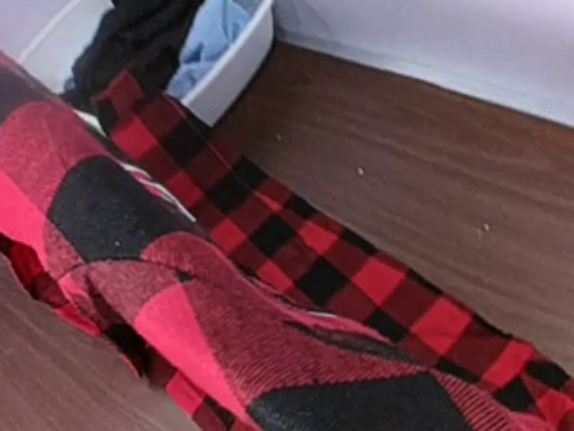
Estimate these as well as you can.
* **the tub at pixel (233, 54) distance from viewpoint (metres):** 0.654
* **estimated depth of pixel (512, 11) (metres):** 0.528
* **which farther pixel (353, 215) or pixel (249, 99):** pixel (249, 99)
